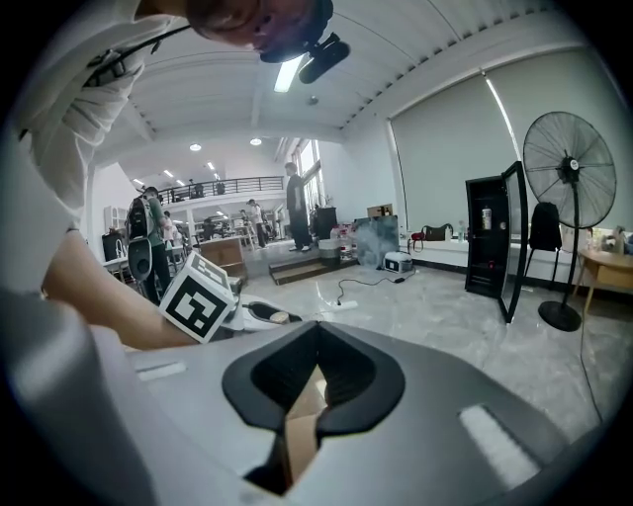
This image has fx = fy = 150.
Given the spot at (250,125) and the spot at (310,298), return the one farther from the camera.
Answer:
the spot at (250,125)
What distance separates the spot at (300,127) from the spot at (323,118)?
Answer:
51 centimeters
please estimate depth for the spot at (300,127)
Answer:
245 centimeters
